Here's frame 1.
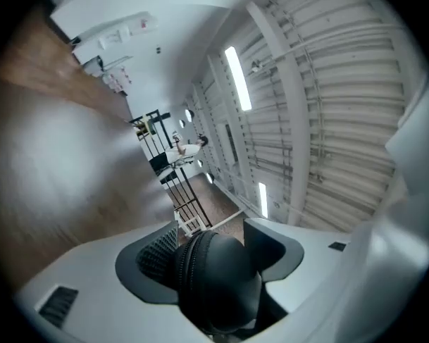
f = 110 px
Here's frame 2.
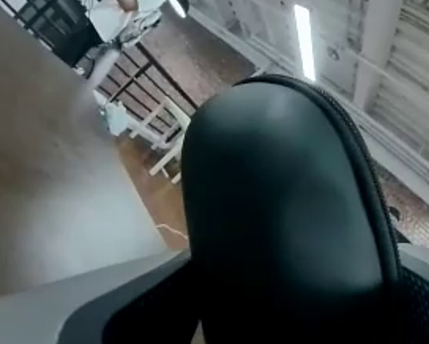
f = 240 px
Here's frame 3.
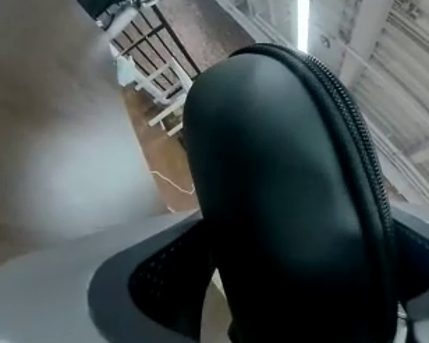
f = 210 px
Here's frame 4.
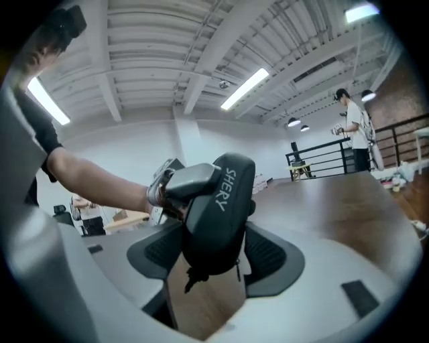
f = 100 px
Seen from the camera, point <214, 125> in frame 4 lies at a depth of 2.99 m.
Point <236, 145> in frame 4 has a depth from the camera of 3.24 m.
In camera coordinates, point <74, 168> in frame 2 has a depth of 0.49 m.
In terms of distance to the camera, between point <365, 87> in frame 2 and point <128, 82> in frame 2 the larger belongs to point <128, 82> in frame 2.
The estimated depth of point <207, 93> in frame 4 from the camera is 2.21 m.
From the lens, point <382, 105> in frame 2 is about 2.63 m away.
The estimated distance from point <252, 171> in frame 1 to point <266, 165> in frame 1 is 0.71 m.
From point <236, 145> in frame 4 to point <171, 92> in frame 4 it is 2.40 m.
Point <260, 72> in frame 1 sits 1.52 m from the camera.
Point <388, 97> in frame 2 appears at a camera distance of 2.41 m.
